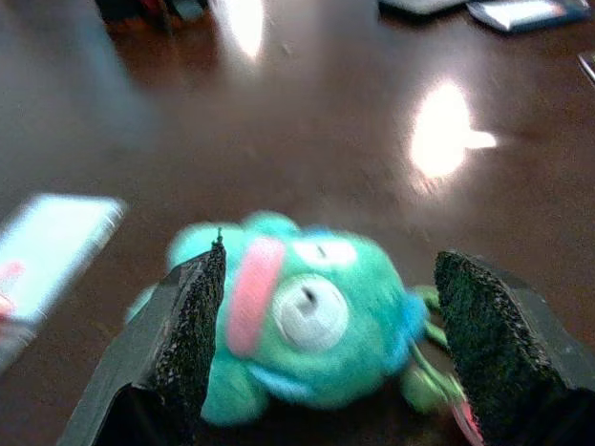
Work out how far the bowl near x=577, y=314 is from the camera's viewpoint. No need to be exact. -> No bowl in this image.
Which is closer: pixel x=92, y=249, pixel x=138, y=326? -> Pixel x=138, y=326.
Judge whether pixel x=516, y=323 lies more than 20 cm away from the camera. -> No.
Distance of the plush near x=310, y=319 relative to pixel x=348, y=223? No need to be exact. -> 10 cm.
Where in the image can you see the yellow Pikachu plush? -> Not found.
